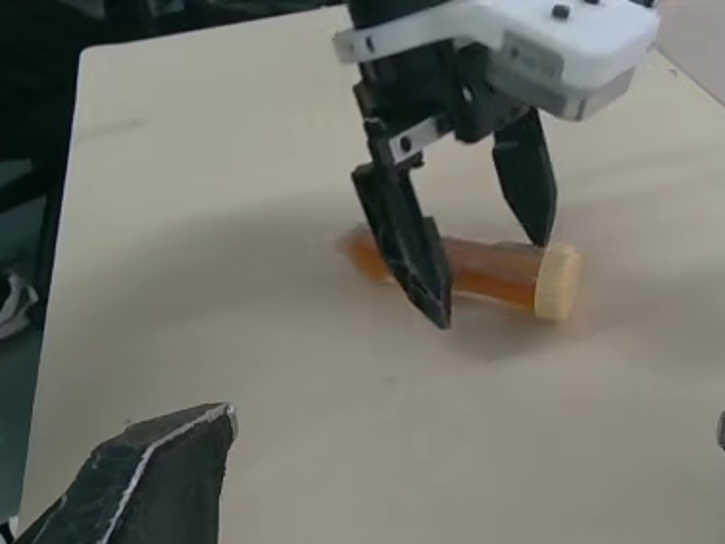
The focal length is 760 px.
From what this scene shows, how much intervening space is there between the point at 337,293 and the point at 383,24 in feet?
0.433

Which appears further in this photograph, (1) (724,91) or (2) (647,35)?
(1) (724,91)

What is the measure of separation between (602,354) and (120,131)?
1.137 ft

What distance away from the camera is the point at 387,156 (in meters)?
0.283

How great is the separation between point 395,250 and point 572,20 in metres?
0.106

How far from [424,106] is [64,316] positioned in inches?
8.09

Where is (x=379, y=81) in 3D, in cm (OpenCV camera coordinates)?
(0.7, -7.1, 29.1)

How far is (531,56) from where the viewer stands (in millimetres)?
250

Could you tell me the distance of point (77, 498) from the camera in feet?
0.227

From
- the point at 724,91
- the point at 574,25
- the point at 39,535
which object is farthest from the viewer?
the point at 724,91

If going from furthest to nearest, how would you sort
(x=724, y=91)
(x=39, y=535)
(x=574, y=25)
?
1. (x=724, y=91)
2. (x=574, y=25)
3. (x=39, y=535)

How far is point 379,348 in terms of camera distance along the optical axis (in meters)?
0.335

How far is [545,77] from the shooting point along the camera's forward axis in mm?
250

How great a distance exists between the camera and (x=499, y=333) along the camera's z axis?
13.13 inches

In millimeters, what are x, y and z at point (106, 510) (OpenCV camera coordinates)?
(-23, 21, 67)

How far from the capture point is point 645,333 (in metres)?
0.324

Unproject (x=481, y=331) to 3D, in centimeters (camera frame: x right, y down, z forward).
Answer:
(5.4, 2.7, 33.6)

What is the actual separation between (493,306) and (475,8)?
136 millimetres

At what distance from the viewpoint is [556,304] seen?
0.314m

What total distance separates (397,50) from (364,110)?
1.40 inches

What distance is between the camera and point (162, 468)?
0.249ft

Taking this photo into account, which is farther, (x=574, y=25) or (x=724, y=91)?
(x=724, y=91)
